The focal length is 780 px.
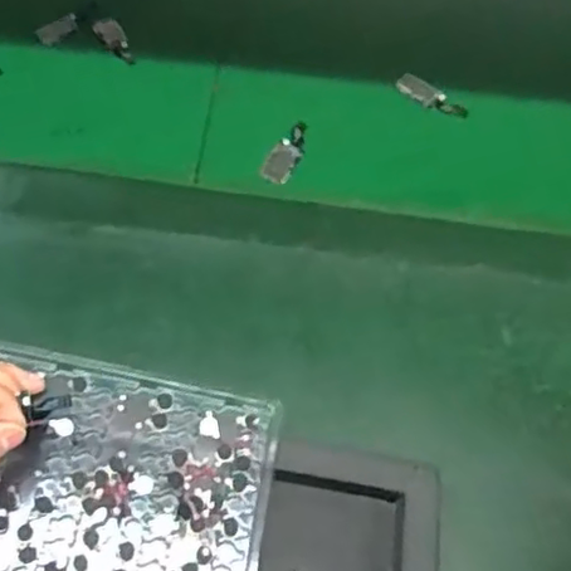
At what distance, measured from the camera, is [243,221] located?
0.558 meters

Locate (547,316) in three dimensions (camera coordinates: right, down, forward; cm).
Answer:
(17.0, 1.9, 54.4)

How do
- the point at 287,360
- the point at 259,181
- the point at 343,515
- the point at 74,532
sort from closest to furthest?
the point at 74,532
the point at 343,515
the point at 287,360
the point at 259,181

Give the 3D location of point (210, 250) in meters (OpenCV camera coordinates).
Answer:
(-0.054, -0.025, 0.545)

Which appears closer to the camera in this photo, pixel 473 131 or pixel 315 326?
pixel 315 326

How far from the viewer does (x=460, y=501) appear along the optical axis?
0.475m

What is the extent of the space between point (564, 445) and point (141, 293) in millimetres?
279

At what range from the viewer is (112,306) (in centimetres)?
52.2

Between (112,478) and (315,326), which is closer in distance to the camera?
(112,478)

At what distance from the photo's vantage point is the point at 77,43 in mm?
637

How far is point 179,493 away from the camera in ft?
1.396

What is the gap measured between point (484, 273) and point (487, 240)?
2.8cm

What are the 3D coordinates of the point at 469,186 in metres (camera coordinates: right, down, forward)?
(0.134, -0.075, 0.597)

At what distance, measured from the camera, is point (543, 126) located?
2.089 ft

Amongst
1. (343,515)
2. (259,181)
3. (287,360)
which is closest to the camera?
(343,515)

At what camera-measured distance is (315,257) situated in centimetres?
54.9

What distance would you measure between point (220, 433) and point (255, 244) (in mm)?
154

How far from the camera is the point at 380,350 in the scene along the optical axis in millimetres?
518

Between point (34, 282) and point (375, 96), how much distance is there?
12.11 inches

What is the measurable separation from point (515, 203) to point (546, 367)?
0.427ft

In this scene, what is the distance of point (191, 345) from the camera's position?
51.0cm

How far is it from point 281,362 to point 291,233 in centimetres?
9.9
